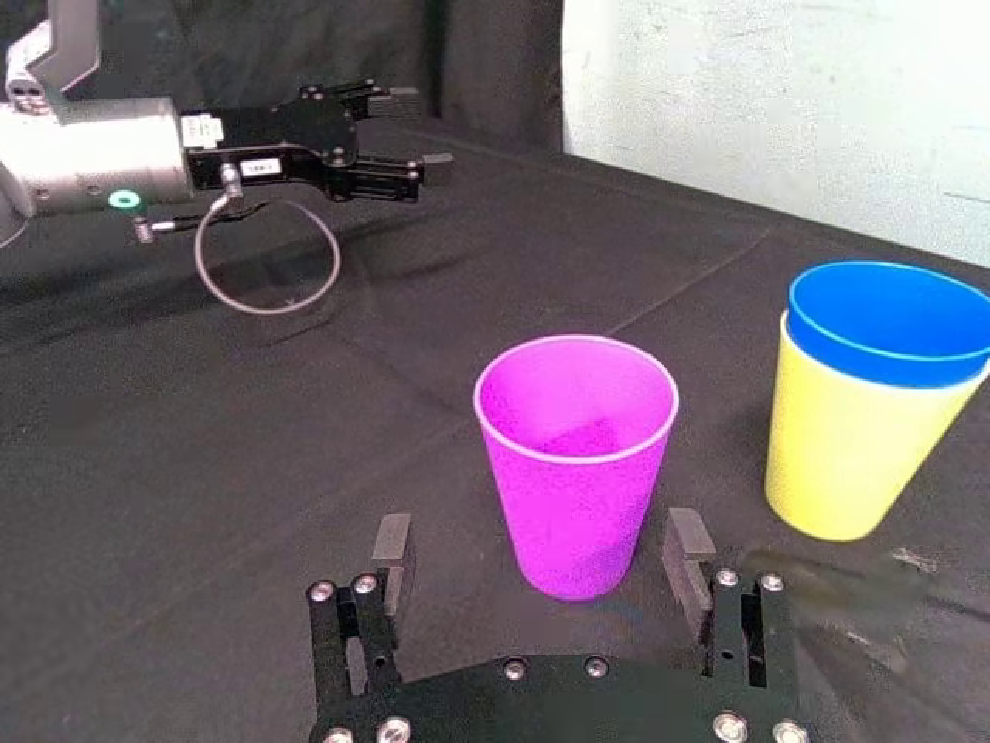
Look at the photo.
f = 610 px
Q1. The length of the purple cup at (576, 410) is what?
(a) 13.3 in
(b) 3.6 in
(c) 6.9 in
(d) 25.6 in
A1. b

